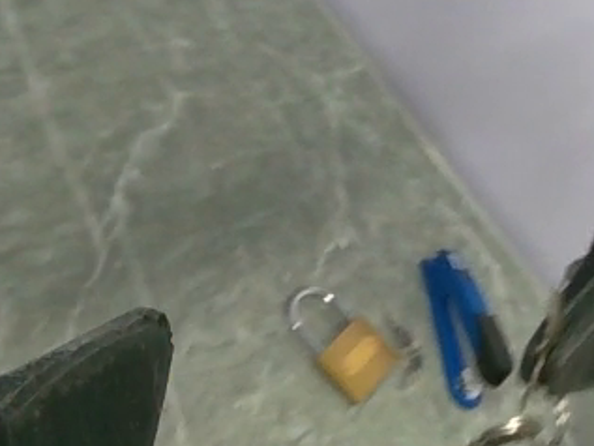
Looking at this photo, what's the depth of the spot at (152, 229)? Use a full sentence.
From the lens, the spot at (152, 229) is about 0.662 m away.
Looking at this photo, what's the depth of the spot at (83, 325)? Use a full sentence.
From the lens, the spot at (83, 325) is about 0.591 m away.
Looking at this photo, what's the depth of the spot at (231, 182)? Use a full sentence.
From the lens, the spot at (231, 182) is about 0.731 m away.
